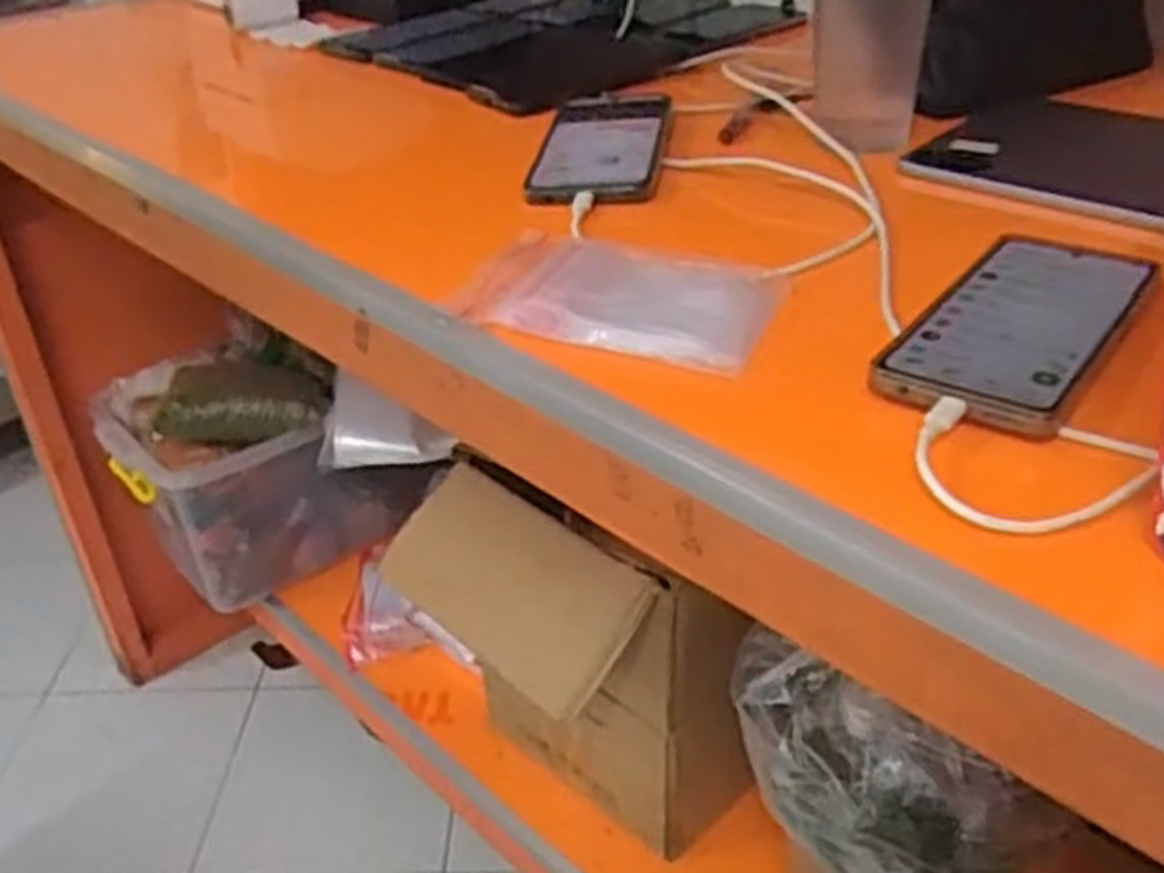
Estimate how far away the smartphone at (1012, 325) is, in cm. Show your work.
Edges: (868, 384), (1157, 266)
True size parallel to the image plane ≈ 14.0 cm
Size in the image = √((1157 − 868)² + (384 − 266)²) = 312 px
Focal length ≈ 1140 px
Distance = focal length × true size ÷ size in the image = 1140 × 14.0 ÷ 312 = 51.2 cm
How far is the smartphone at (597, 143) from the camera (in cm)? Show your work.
Edges: (525, 198), (670, 99)
True size parallel to the image plane ≈ 11.7 cm
Size in the image = √((670 − 525)² + (198 − 99)²) = 176 px
Distance = focal length × true size ÷ size in the image = 1140 × 11.7 ÷ 176 = 75.8 cm
